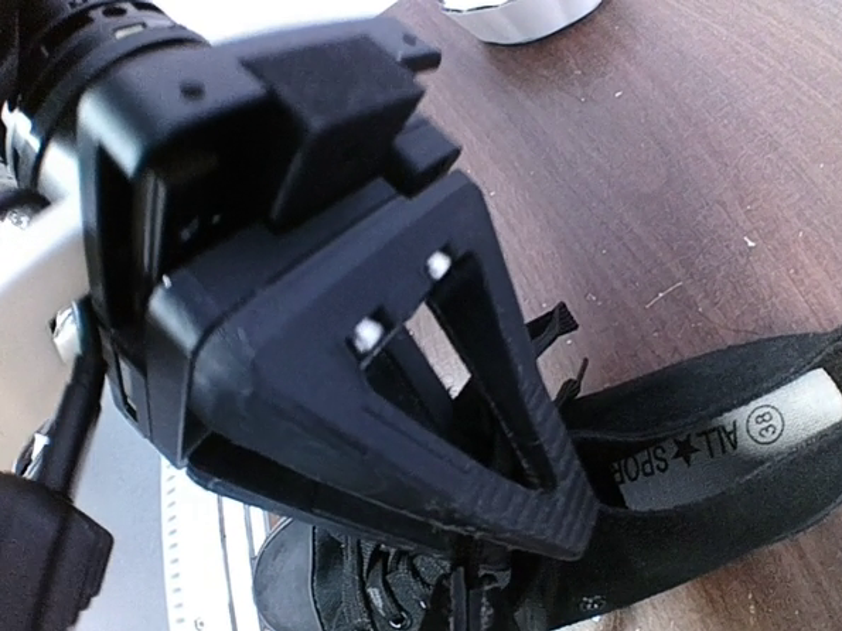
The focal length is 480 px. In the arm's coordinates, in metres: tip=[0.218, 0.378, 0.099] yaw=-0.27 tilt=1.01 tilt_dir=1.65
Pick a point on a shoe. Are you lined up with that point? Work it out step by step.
Shoe: pixel (725, 452)
Where the gripper would land if it went straight down: (522, 589)
Gap right in the picture ≈ 0.059 m
Gap up in the picture ≈ 0.036 m
Picture right, in the arm's axes = (cos(yaw), sin(yaw)) = (cos(-0.27), sin(-0.27)) = (0.964, -0.267)
Picture up, in the arm's axes = (-sin(yaw), cos(yaw)) = (0.267, 0.964)
Move = gap right · picture right + gap up · picture up = 0.059 · (0.964, -0.267) + 0.036 · (0.267, 0.964) = (0.066, 0.019) m
New position = tip + move = (0.218, 0.378) + (0.066, 0.019) = (0.284, 0.397) m
Length of the move = √(0.066² + 0.019²) = 0.069 m
Lined up (within 0.02 m)? 0.069 ≥ 0.02, so no
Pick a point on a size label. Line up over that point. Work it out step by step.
Size label: pixel (696, 463)
Where the gripper would land if it went straight down: (522, 589)
Gap right in the picture ≈ 0.049 m
Gap up in the picture ≈ 0.034 m
Picture right, in the arm's axes = (cos(yaw), sin(yaw)) = (cos(-0.27), sin(-0.27)) = (0.964, -0.267)
Picture up, in the arm's axes = (-sin(yaw), cos(yaw)) = (0.267, 0.964)
Move = gap right · picture right + gap up · picture up = 0.049 · (0.964, -0.267) + 0.034 · (0.267, 0.964) = (0.056, 0.020) m
New position = tip + move = (0.218, 0.378) + (0.056, 0.020) = (0.274, 0.398) m
Length of the move = √(0.056² + 0.020²) = 0.059 m
Lined up to begin with (within 0.02 m)? 0.059 ≥ 0.02, so no
